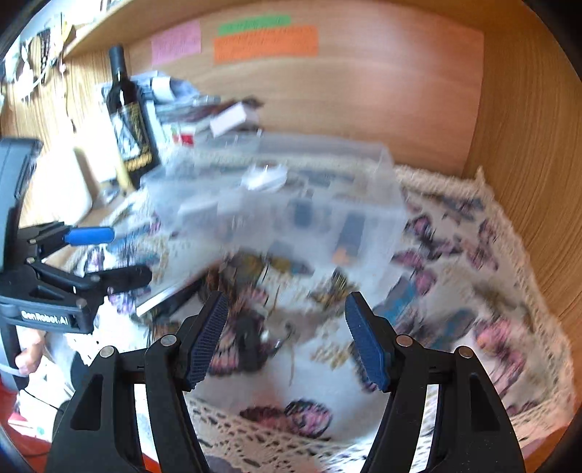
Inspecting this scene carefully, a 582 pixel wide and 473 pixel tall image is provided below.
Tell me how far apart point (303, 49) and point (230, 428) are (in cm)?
49.9

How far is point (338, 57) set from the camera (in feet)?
0.939

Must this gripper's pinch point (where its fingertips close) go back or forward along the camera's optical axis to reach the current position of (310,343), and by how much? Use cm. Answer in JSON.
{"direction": "forward", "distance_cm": 2.3}

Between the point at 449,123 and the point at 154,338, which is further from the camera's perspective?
the point at 449,123

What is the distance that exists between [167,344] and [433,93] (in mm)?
474

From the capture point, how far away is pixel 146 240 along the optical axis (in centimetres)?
23.8

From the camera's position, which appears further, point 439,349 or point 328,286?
point 328,286

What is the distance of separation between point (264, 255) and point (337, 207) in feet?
0.299

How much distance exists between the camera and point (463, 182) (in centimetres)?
29.0

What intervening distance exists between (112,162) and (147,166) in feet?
0.377

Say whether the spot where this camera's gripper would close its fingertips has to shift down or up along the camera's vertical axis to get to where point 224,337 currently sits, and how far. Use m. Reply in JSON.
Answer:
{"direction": "down", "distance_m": 0.037}

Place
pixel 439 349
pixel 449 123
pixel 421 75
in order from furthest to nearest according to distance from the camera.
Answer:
pixel 449 123 > pixel 421 75 > pixel 439 349

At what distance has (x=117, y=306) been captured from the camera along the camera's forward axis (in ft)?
0.550

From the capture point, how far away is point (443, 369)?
0.187ft

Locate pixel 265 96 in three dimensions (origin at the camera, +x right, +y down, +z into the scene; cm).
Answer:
(-3.9, -27.9, 37.0)

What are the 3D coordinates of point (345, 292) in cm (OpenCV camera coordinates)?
(5.1, 4.4, 18.5)

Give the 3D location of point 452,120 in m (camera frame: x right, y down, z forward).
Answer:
(0.310, -0.224, 0.286)

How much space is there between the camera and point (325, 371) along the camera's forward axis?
135 millimetres

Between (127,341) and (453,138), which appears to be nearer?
(127,341)

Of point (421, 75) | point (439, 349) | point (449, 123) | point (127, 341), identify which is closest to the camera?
point (439, 349)

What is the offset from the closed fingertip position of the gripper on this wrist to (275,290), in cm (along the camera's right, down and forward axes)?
(-1.0, 0.5, 5.9)

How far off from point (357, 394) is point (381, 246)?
0.114 m

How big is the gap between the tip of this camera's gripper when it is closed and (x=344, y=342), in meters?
0.061

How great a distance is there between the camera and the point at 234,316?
17.1 centimetres

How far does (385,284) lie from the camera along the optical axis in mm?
187

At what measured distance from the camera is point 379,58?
0.867ft

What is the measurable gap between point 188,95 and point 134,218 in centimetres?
27.9
